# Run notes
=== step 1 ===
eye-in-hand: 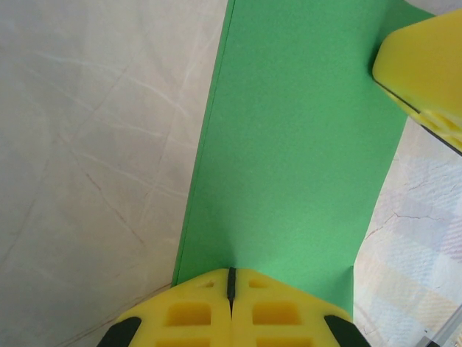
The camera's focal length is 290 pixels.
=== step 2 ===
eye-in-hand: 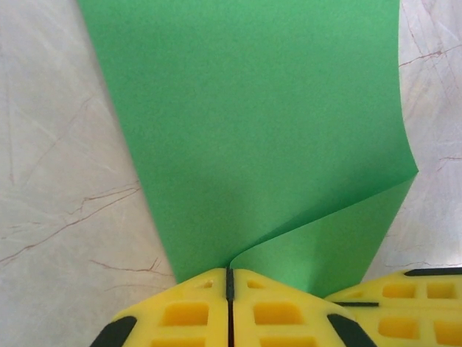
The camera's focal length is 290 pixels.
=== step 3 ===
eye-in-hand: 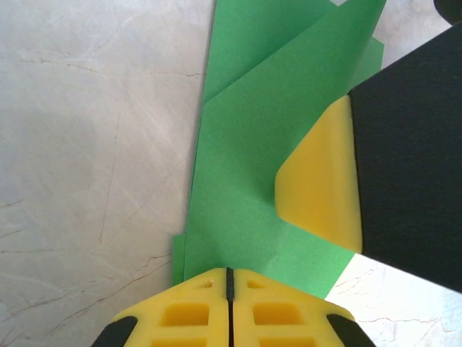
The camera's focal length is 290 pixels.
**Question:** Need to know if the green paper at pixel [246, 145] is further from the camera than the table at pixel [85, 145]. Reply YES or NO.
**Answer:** YES

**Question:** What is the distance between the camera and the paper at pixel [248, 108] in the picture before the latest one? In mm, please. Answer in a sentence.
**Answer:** The camera sees the paper at pixel [248, 108] in the picture before the latest one at a depth of 84 mm.

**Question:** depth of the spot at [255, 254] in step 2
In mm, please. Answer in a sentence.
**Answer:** By my estimate, the spot at [255, 254] in step 2 is 95 mm from the camera.

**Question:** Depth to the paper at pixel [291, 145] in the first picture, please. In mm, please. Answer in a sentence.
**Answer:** Seen from the camera, the paper at pixel [291, 145] in the first picture lies at a depth of 85 mm.

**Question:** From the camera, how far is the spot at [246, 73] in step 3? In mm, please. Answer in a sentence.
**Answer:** The picture puts the spot at [246, 73] in step 3 at a depth of 101 mm.

